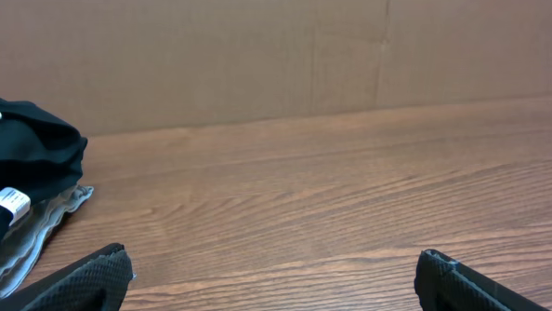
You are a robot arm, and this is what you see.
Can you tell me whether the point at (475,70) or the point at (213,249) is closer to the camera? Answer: point at (213,249)
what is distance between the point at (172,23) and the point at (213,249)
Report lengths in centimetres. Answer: 39.9
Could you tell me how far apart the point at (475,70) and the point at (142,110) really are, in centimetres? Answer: 71.6
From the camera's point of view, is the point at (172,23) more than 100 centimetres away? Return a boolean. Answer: false
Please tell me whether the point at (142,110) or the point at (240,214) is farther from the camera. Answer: point at (142,110)
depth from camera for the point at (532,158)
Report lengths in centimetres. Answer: 47.2
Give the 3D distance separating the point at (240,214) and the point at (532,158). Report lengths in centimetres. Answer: 46.5
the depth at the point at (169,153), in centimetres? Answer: 51.8
